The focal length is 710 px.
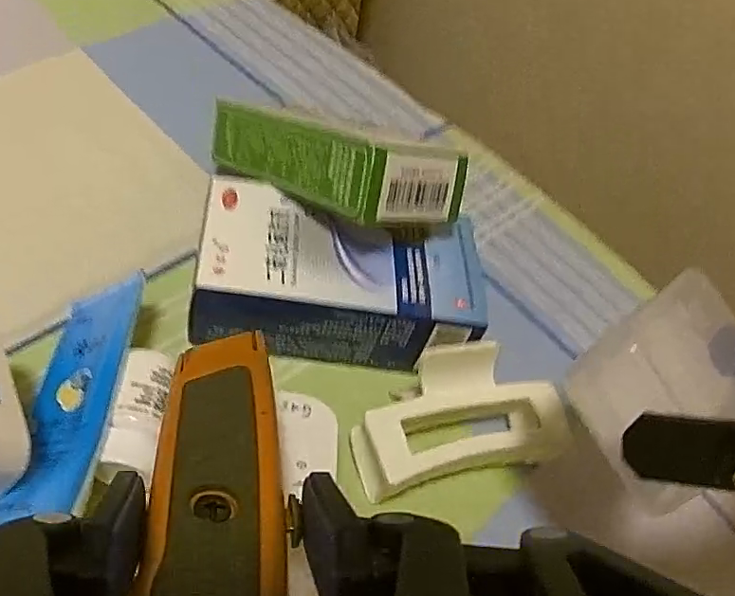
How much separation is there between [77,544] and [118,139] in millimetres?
291

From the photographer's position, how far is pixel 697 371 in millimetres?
218

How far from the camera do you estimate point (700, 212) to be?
80.5cm

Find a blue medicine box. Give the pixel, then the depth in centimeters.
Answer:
[331, 282], 27.3 centimeters

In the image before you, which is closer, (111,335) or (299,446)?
(299,446)

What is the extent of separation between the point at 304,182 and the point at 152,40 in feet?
0.663

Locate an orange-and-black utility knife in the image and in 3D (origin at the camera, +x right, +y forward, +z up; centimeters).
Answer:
(212, 472), at (-3.1, 13.9, -3.6)

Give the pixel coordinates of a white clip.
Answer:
(454,439)

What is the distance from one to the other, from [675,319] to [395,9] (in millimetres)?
837

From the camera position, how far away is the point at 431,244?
11.83 inches

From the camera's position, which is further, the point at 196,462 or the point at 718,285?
the point at 718,285

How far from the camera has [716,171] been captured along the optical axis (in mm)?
763

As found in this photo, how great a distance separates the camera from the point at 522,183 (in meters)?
0.417

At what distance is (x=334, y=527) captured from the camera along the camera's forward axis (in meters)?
0.115

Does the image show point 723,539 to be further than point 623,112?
No

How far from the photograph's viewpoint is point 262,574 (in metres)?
0.116

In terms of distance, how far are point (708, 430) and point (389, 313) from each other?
13.7 cm

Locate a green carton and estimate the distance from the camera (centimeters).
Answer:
(336, 169), 26.8 centimeters

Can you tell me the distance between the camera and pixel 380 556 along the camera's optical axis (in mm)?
105

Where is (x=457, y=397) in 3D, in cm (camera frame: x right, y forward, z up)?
(3.6, 27.2, -3.8)

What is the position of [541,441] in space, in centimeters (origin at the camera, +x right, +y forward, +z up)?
(7.0, 27.1, -5.5)
